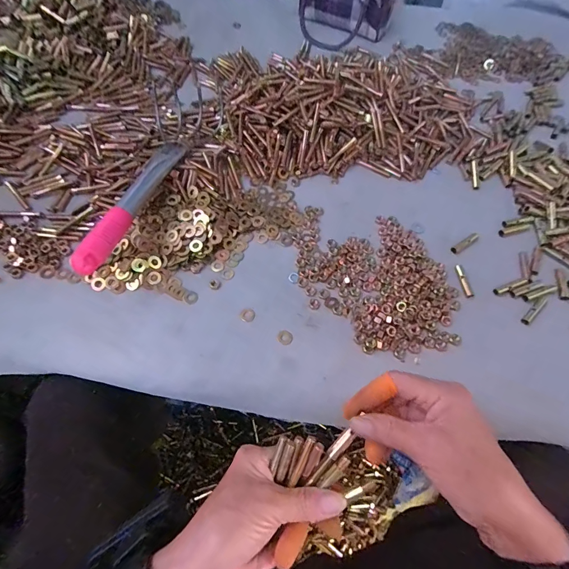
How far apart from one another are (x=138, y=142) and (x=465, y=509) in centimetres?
58.8

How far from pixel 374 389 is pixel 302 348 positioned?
0.134 m

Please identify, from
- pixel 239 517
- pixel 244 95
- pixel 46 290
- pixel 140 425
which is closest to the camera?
pixel 239 517

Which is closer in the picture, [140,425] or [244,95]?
[244,95]

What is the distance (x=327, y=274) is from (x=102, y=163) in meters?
0.379

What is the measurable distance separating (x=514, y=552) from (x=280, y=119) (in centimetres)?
55.3

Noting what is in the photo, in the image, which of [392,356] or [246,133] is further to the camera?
[246,133]

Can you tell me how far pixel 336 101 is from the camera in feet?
1.741

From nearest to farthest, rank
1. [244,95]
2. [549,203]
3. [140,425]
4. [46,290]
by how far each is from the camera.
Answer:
[46,290] < [549,203] < [244,95] < [140,425]

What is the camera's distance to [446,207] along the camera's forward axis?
51.4 centimetres

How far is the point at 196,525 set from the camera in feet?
0.828

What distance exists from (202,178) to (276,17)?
1.601 ft

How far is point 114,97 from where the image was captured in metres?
0.600

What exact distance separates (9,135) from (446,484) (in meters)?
0.714

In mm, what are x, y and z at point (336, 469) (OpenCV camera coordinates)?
(40, 144, 274)

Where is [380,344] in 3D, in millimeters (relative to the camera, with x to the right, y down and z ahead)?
(110, 68, 400)

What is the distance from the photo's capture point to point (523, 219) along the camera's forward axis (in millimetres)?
498

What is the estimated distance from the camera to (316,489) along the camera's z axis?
0.892 feet

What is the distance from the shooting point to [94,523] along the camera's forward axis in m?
0.704

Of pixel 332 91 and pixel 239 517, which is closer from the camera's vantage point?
pixel 239 517

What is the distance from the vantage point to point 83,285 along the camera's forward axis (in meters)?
0.434

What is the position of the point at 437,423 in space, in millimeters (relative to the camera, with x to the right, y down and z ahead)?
(110, 100, 252)

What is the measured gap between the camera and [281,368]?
0.392 metres
